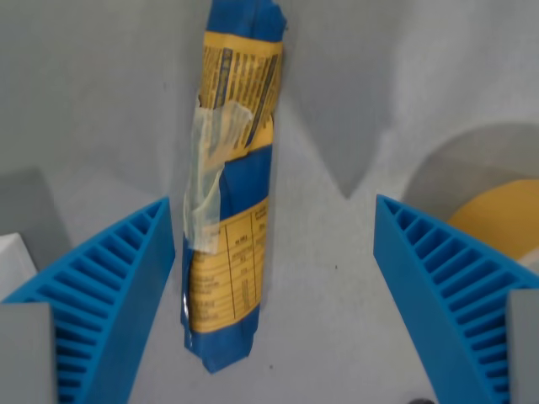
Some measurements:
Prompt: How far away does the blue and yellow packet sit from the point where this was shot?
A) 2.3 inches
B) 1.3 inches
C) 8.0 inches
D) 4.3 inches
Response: C) 8.0 inches

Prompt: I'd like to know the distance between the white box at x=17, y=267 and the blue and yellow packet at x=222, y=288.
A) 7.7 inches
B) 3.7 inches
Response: B) 3.7 inches

